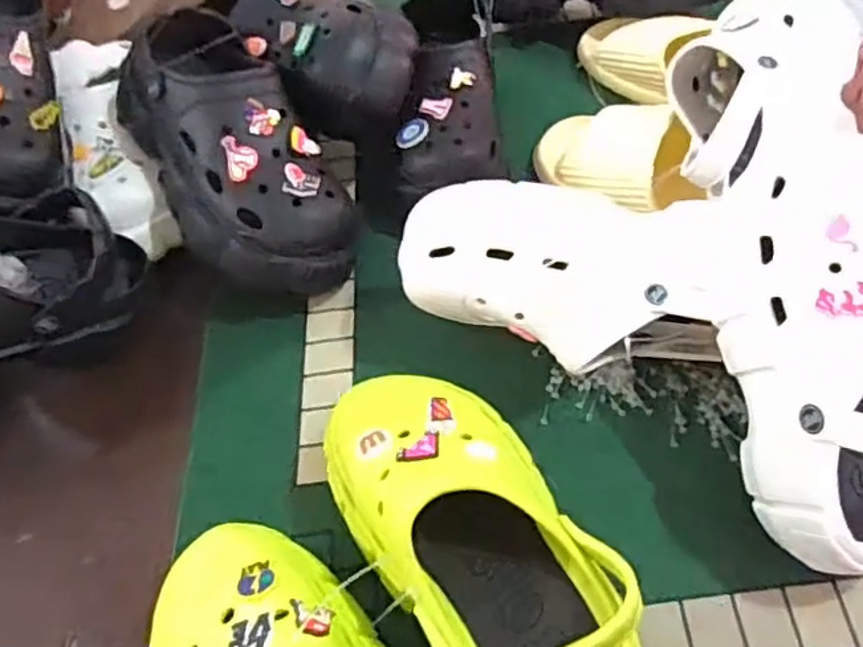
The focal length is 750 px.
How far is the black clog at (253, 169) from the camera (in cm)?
61.2
